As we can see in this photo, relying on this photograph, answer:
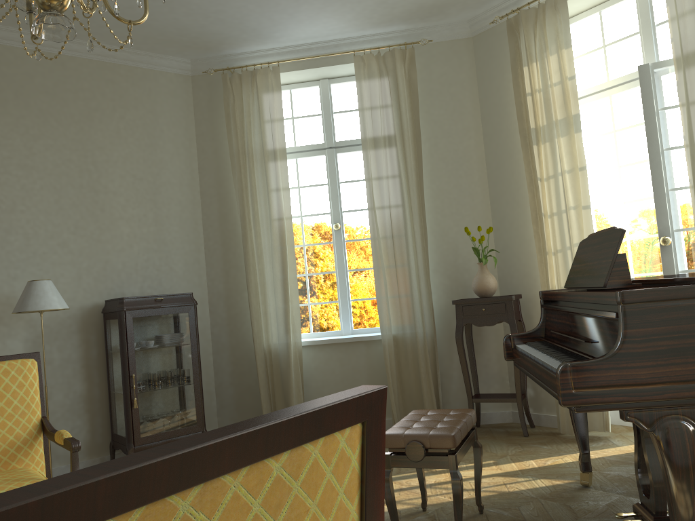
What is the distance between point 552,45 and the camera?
467cm

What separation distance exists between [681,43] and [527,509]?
3.06 metres

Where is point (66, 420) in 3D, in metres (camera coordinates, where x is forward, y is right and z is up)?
(4.83, -2.26, -1.28)

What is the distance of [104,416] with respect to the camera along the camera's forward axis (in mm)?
5012

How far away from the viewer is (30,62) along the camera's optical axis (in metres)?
4.94

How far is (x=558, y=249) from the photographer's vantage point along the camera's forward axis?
468 cm

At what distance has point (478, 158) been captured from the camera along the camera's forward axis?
215 inches

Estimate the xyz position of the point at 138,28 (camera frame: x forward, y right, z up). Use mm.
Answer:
(4989, -1730, 1927)

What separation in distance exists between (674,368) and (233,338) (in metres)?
4.16

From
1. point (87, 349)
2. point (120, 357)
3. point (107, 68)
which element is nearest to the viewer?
point (120, 357)

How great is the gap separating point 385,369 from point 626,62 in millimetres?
3227

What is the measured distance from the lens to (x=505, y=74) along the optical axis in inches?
206

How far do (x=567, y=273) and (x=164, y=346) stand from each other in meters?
3.23

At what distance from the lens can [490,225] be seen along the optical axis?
17.7 ft

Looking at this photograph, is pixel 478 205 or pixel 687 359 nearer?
pixel 687 359

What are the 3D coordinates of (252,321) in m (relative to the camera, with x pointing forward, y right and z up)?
(5.39, -0.85, -0.54)

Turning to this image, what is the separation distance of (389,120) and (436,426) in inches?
125

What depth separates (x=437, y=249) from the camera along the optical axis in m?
5.45

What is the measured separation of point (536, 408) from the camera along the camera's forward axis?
511 cm

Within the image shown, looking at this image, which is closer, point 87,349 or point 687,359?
point 687,359

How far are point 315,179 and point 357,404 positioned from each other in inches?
205

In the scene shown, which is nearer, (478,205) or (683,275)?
(683,275)

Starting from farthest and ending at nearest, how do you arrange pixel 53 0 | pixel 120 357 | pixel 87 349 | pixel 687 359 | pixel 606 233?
pixel 87 349
pixel 120 357
pixel 606 233
pixel 687 359
pixel 53 0
